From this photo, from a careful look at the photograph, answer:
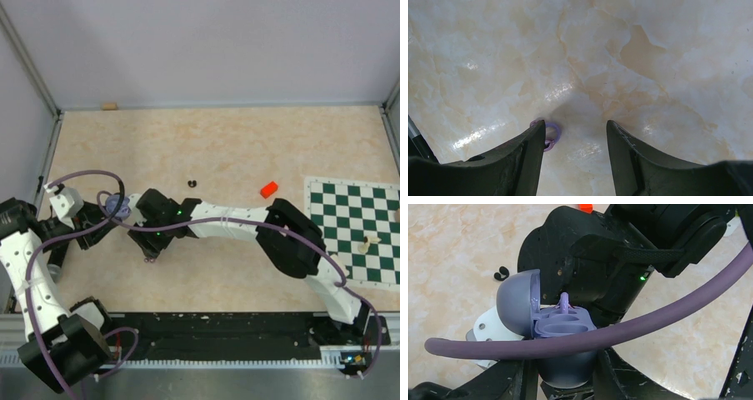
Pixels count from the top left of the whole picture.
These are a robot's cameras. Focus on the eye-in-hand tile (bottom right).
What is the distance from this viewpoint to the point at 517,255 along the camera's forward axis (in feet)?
1.690

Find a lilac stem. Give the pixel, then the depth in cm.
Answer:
(564, 302), 14.2 cm

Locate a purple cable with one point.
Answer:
(621, 333)

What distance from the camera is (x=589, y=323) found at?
12.4 cm

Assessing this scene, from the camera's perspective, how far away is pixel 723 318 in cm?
45.0

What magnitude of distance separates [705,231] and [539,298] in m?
0.140

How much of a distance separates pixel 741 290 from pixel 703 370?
0.171 meters

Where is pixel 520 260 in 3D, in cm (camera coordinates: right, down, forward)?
(-4.6, -3.1, 21.1)

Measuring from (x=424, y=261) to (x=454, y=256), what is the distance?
0.057 meters

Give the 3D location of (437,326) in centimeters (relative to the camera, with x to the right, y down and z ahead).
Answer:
(-23.0, 4.0, 43.0)

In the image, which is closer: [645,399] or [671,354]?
[645,399]

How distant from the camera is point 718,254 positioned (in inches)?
20.65

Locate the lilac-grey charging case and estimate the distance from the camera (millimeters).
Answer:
(564, 359), 110 millimeters

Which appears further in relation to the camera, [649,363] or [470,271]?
[470,271]

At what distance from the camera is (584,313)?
0.451 ft

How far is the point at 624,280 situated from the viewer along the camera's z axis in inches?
9.32

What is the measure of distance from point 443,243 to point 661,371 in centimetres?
46.0

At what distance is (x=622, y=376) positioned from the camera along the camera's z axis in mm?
90

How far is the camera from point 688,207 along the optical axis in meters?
0.197

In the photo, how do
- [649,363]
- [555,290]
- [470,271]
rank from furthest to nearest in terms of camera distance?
[470,271]
[649,363]
[555,290]
